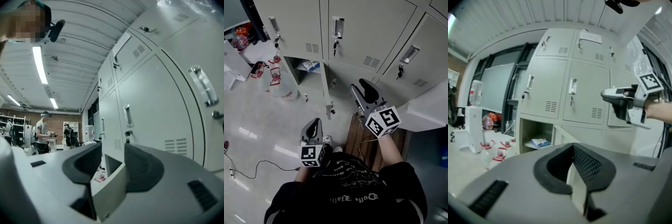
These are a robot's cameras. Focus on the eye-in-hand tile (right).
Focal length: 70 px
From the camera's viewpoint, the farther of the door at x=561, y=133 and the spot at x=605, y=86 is the spot at x=605, y=86.
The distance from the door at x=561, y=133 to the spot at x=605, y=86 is 412 mm.
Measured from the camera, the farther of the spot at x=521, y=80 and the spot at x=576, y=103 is the spot at x=521, y=80.
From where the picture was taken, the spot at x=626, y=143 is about 351 mm away.
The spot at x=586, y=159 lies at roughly 71 mm from the camera.
